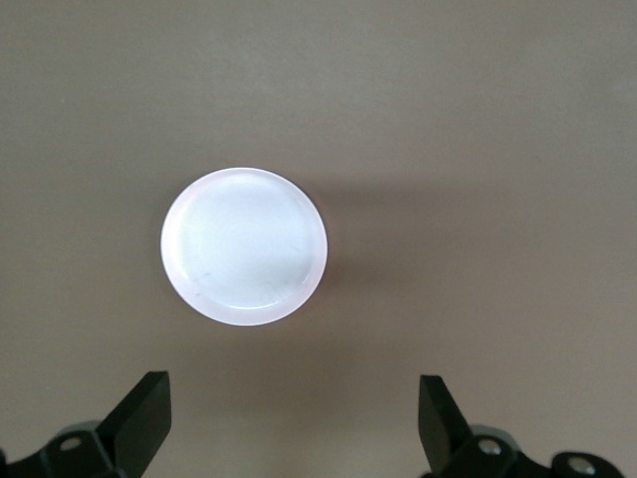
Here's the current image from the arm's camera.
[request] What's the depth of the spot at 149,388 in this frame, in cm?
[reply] The spot at 149,388 sits about 14 centimeters away.
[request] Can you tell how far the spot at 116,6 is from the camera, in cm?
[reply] I'd estimate 43 centimeters.
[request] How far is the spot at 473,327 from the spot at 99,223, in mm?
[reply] ~465 millimeters
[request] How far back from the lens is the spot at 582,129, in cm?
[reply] The spot at 582,129 sits about 48 centimeters away.
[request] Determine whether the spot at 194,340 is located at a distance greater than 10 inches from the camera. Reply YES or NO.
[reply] YES
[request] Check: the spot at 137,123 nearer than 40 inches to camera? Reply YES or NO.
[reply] YES
